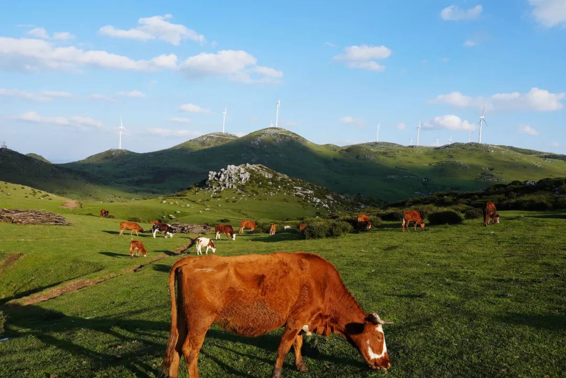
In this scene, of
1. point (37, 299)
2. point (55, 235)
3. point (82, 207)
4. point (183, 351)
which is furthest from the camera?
point (82, 207)

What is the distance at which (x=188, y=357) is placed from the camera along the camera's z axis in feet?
24.1

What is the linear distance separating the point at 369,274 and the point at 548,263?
9473mm

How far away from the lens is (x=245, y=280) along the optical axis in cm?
760

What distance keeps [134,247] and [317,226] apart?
19253mm

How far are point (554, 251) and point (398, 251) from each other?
30.4ft

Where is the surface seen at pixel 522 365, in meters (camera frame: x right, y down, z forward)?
(5.70, 4.21, 8.16)

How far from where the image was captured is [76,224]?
45125mm

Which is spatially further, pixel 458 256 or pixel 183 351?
pixel 458 256

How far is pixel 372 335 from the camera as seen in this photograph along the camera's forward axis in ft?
26.3

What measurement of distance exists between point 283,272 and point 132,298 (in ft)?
46.2

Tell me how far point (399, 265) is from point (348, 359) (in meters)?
13.2

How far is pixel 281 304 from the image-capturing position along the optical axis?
302 inches

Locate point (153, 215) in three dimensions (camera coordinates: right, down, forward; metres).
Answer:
(-25.84, 5.35, 68.56)

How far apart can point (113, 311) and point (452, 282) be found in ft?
53.3

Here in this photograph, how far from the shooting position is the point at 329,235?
38.2 metres

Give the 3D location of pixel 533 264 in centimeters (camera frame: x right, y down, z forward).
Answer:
(1367, 412, 1872)

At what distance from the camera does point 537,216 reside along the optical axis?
115 ft

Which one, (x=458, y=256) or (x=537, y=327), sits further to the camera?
(x=458, y=256)

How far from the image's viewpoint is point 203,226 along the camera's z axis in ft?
177

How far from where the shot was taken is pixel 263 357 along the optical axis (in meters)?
9.24

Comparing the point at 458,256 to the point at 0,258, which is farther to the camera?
the point at 0,258

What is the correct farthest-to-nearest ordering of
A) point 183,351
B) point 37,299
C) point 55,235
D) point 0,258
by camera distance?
point 55,235 > point 0,258 > point 37,299 > point 183,351
